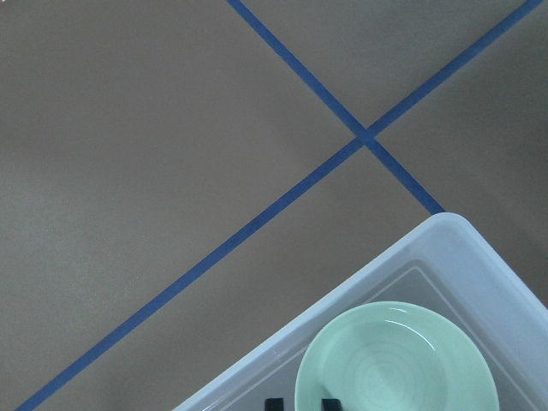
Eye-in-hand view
> Give me the depth of the point at (244, 24). Answer in inches. Digits only.
15.3
> The point at (264, 20) from the point at (427, 369), distance? Answer in inches. Digits only.
13.2
> What distance is the point at (427, 369) from the camera at? Answer in inches. Digits only.
11.0
> whether the point at (229, 279) is farther from the viewer than the point at (264, 20)
Nope.
> distance the point at (244, 24) and the point at (211, 167)
Answer in inches. Digits only.
5.9
